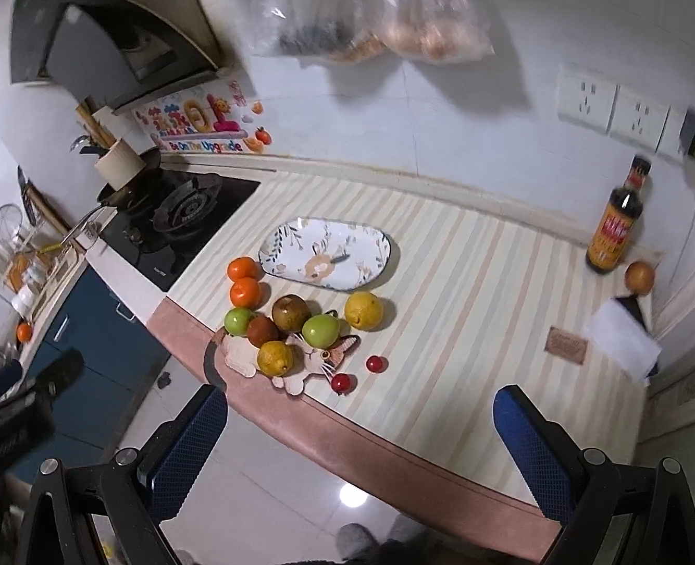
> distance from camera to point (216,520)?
102.6 cm
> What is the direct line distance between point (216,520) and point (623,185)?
169.5 cm
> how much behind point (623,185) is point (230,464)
81.8 cm
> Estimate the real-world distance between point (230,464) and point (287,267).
104.7 cm
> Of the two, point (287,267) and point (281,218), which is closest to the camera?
point (287,267)
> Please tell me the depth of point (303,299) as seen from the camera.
60.4 cm
